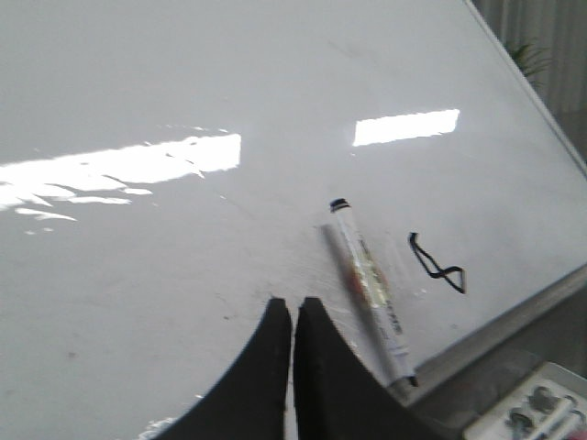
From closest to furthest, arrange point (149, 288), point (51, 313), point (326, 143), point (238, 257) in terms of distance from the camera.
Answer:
point (51, 313)
point (149, 288)
point (238, 257)
point (326, 143)

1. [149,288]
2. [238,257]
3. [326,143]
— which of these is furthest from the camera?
[326,143]

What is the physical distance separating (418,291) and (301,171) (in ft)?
0.461

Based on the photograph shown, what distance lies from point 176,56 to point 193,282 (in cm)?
18.7

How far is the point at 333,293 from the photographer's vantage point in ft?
1.109

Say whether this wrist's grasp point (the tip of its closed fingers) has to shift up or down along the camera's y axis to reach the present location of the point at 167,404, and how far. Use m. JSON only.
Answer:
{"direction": "down", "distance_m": 0.078}

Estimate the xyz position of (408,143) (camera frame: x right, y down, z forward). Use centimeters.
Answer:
(11.8, -6.0, 46.9)

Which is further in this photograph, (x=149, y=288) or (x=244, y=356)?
(x=149, y=288)

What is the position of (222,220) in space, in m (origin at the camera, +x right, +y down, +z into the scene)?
(-0.051, 0.013, 0.321)

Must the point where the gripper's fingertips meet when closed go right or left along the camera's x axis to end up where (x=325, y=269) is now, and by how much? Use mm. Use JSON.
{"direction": "right", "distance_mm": 24}

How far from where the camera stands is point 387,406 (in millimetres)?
70

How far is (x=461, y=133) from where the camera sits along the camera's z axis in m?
0.525

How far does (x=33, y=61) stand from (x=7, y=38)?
21mm

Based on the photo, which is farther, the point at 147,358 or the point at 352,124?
the point at 352,124

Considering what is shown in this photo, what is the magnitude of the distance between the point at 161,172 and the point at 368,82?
26.1cm

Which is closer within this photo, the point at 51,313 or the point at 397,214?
the point at 51,313

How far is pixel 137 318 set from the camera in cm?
26.3

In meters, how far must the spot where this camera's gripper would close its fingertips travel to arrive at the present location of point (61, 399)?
0.175

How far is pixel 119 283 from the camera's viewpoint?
268 mm

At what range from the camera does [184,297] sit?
0.282 meters

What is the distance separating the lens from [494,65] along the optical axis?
2.125 ft

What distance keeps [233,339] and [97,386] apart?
0.080 metres

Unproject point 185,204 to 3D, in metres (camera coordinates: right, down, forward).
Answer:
(-0.075, 0.002, 0.312)

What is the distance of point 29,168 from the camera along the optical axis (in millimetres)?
272

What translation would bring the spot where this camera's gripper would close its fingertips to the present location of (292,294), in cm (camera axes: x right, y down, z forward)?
(-0.1, 3.3, 20.4)

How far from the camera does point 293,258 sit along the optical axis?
1.100ft

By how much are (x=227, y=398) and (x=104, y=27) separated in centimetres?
34.1
